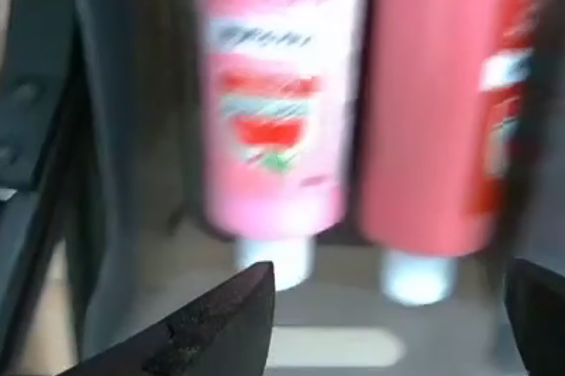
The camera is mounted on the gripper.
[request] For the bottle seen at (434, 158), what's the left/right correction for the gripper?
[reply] In the left-right direction, the bottle seen at (434, 158) is displaced from the claw by 0.015 meters right.
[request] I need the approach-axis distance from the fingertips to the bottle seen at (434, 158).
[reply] Measured along the approach axis, the fingertips are short of the bottle seen at (434, 158) by 0.035 meters.
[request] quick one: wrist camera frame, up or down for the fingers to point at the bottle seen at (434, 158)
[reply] For the jaws to point directly at the bottle seen at (434, 158), the camera frame direction is up.
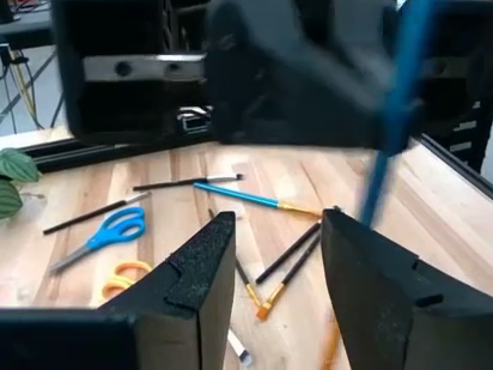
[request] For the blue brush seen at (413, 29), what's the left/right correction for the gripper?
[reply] In the left-right direction, the blue brush seen at (413, 29) is displaced from the claw by 0.024 meters right.
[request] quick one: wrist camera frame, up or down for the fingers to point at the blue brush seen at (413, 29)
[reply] For the jaws to point directly at the blue brush seen at (413, 29), the camera frame direction is up.
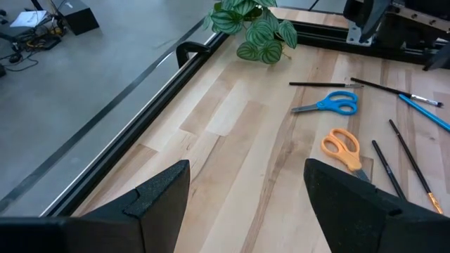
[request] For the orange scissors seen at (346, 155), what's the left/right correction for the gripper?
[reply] In the left-right direction, the orange scissors seen at (346, 155) is displaced from the claw by 0.165 meters right.
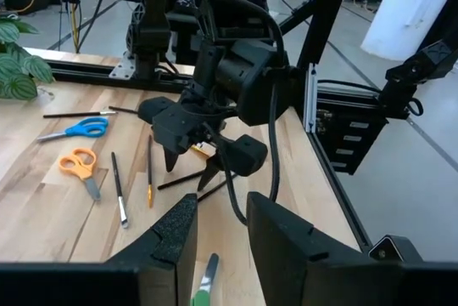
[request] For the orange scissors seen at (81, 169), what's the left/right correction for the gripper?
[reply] In the left-right direction, the orange scissors seen at (81, 169) is displaced from the claw by 0.185 meters left.
